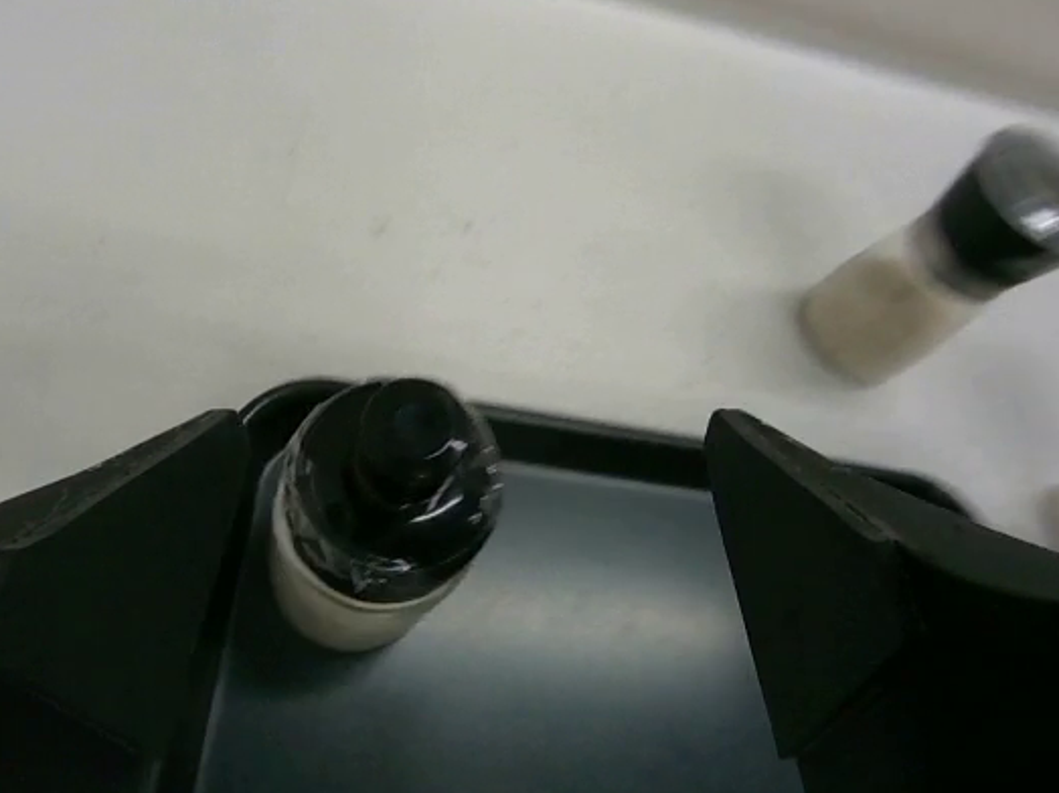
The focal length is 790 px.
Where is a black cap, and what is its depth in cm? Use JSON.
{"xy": [1023, 213], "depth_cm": 30.2}
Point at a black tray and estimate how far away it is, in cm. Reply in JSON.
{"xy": [578, 682], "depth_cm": 30.2}
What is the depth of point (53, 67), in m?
0.365
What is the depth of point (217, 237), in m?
0.348
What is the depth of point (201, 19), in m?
0.402
